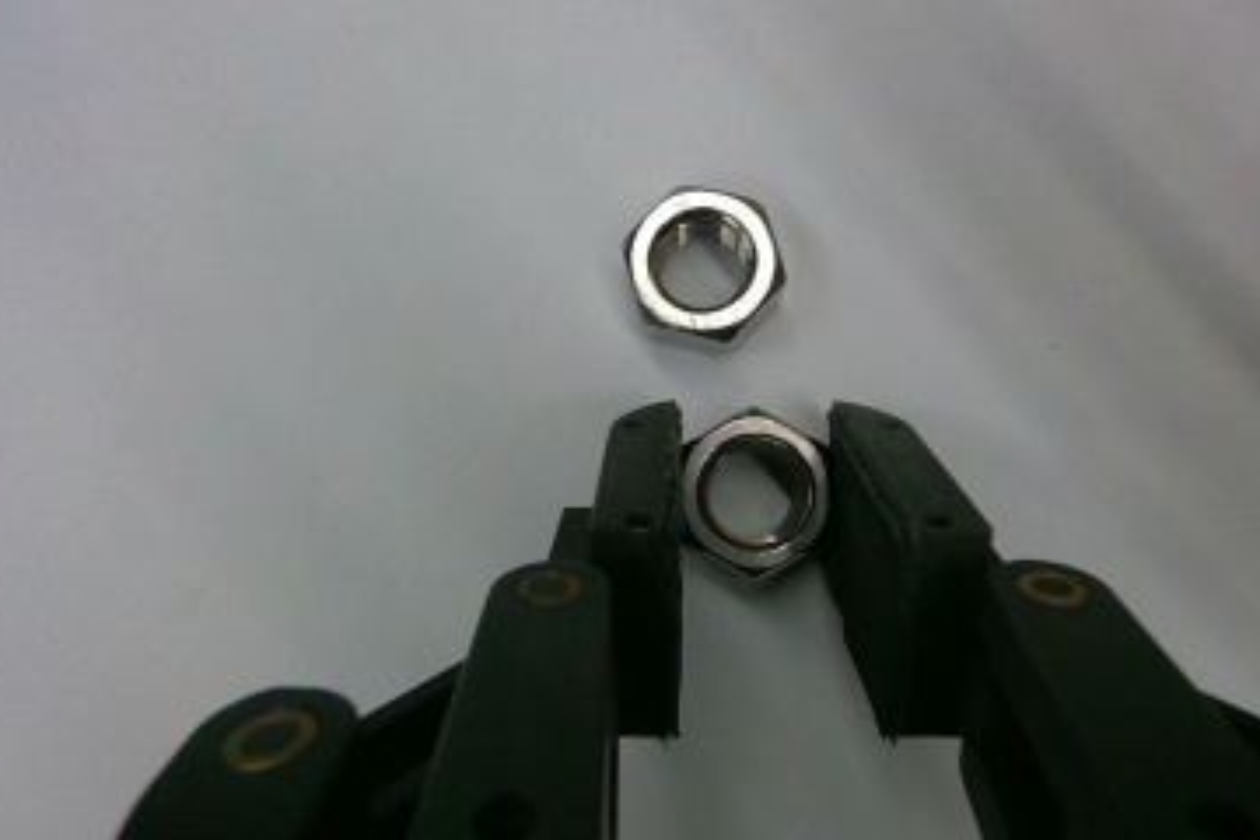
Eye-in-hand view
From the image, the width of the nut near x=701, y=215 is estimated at 2.3 cm.
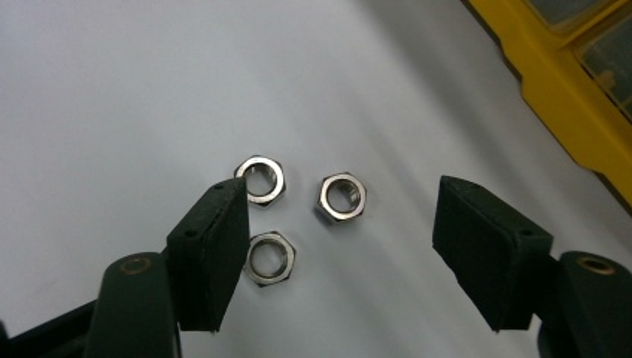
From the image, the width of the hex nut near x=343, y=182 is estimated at 2.1 cm.
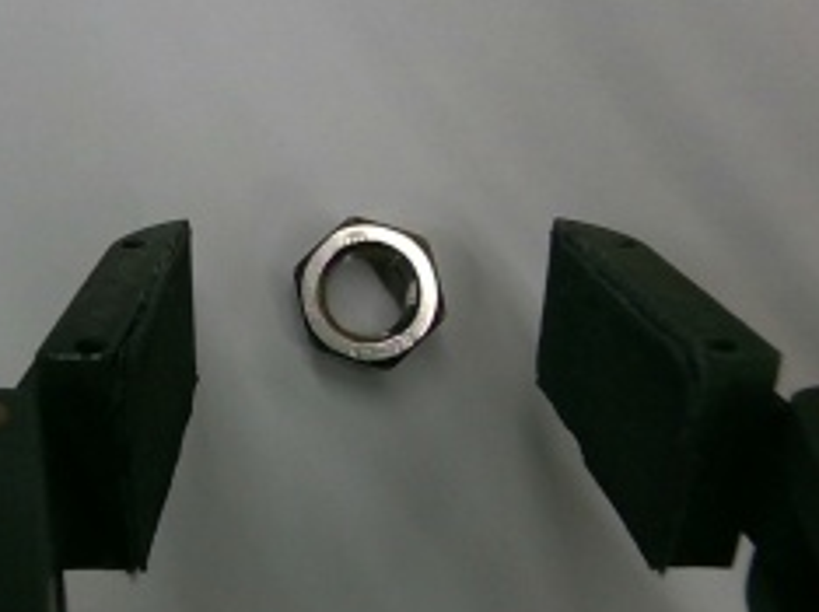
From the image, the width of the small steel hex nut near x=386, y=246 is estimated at 2.2 cm.
